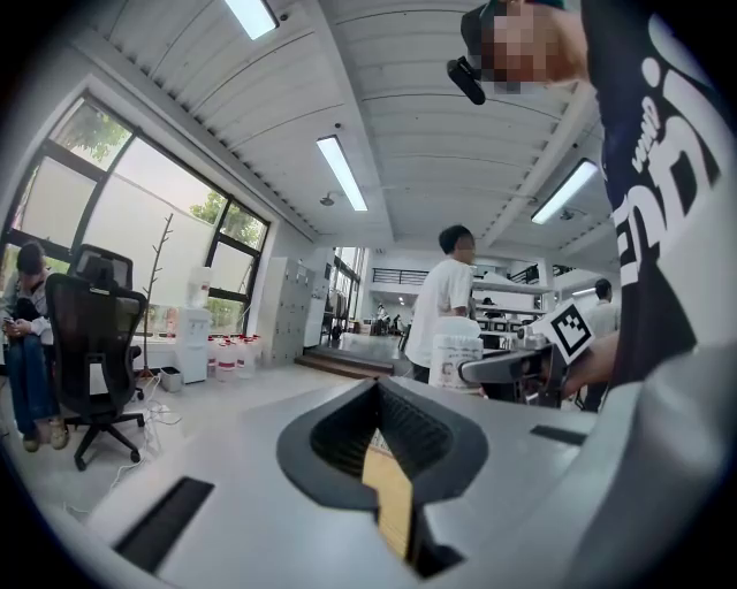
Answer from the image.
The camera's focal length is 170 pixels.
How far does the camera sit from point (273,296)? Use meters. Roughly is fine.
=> 2.64 m
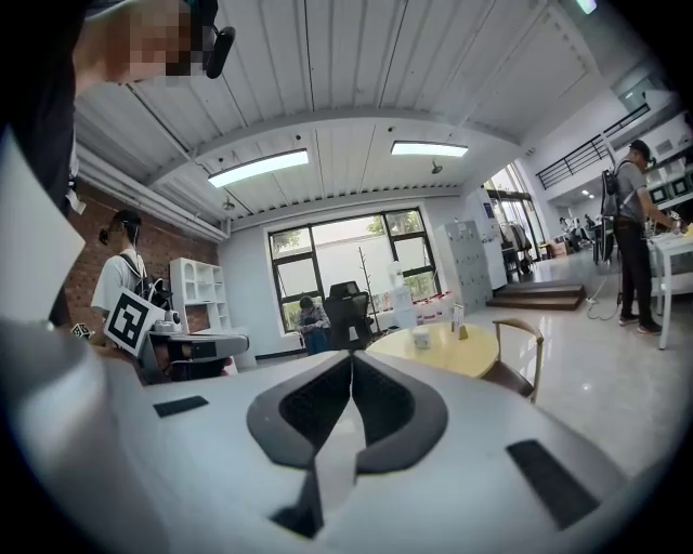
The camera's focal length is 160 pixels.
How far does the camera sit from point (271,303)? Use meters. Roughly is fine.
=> 3.03 m
